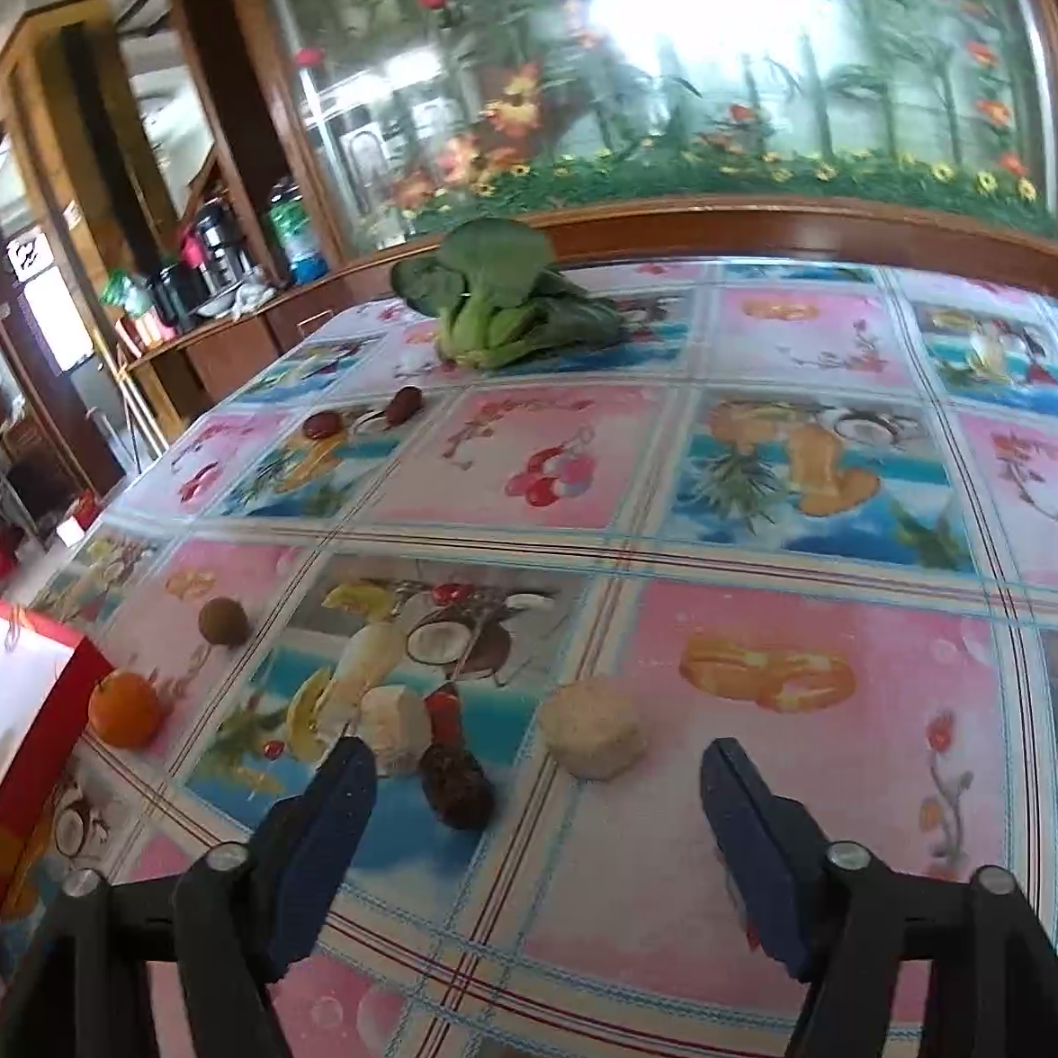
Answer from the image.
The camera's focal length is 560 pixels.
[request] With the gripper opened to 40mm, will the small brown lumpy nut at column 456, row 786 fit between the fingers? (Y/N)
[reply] Y
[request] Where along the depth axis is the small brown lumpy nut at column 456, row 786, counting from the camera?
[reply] 14cm
